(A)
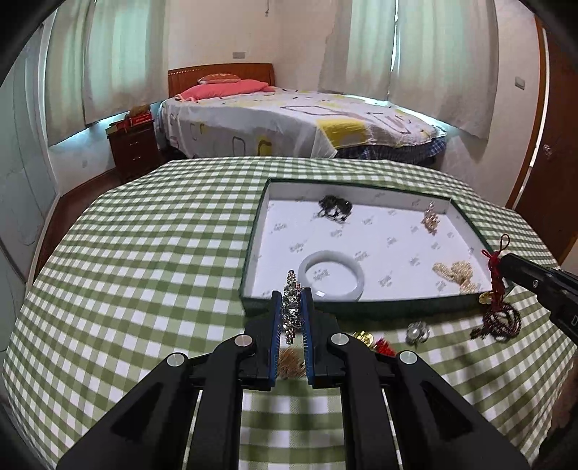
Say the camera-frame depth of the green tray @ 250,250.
21.1 centimeters
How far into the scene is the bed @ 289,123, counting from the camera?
60.2 centimeters
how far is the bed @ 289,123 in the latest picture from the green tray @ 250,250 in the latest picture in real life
53.6 centimeters
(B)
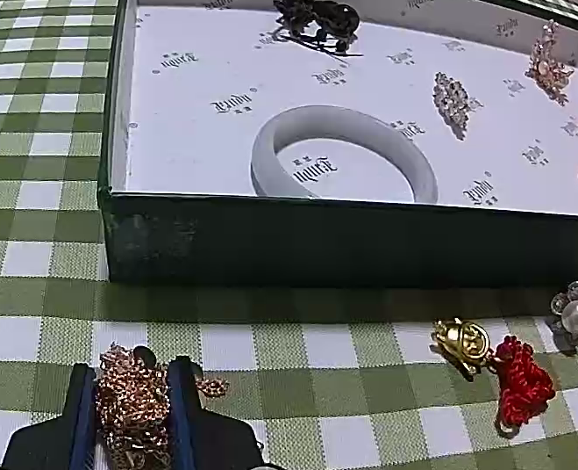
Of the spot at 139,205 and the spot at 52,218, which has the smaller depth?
the spot at 139,205
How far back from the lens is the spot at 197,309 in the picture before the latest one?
19.3 centimeters
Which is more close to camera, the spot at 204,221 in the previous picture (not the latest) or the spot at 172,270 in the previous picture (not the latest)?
the spot at 172,270 in the previous picture (not the latest)
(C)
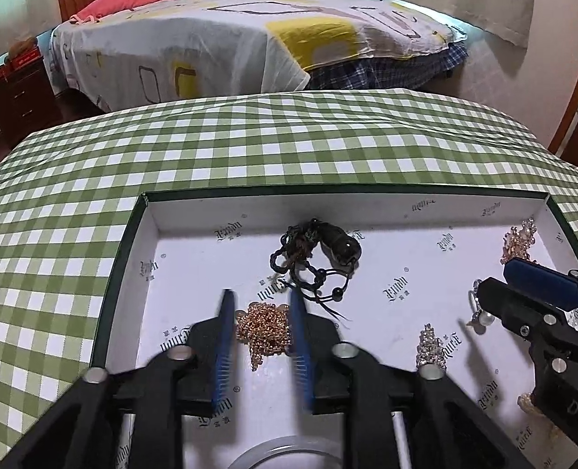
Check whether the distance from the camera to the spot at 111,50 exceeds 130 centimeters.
no
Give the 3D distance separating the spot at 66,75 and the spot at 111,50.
94.7 centimeters
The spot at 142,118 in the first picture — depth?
141.1 centimeters
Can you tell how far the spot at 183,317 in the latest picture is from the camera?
14.1 centimeters
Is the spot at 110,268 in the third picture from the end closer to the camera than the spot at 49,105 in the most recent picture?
yes
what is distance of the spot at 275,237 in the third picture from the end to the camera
27.3 centimeters
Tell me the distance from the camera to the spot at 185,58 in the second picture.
24.3 centimeters
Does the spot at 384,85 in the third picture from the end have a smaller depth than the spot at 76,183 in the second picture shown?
no
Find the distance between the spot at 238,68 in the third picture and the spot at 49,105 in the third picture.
176.7 centimeters
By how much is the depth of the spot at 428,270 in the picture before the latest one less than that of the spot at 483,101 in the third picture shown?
105.9 centimeters
